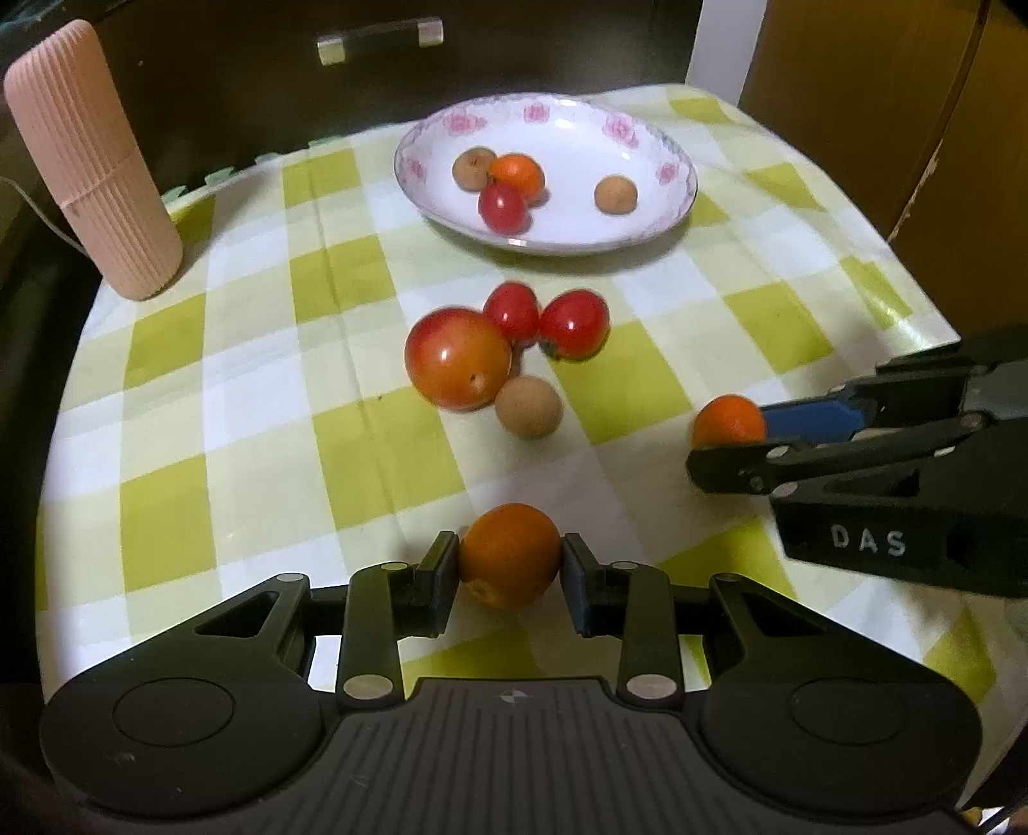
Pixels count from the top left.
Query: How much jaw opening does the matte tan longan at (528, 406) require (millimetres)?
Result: Side to side, the width of the matte tan longan at (528, 406) is about 28 mm.
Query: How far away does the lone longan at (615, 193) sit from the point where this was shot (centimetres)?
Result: The camera sees the lone longan at (615, 193) at a depth of 24.8 cm.
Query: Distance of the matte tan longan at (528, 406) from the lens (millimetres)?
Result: From the lens, the matte tan longan at (528, 406) is about 191 mm away.
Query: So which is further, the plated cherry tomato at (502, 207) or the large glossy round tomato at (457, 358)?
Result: Measured from the camera, the farther of the plated cherry tomato at (502, 207) and the large glossy round tomato at (457, 358) is the plated cherry tomato.
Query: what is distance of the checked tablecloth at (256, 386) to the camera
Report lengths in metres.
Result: From the lens, the checked tablecloth at (256, 386) is about 0.208 m away.
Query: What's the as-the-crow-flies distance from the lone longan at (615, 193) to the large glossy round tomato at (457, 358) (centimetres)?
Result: The real-world distance between the lone longan at (615, 193) and the large glossy round tomato at (457, 358) is approximately 15.1 cm.
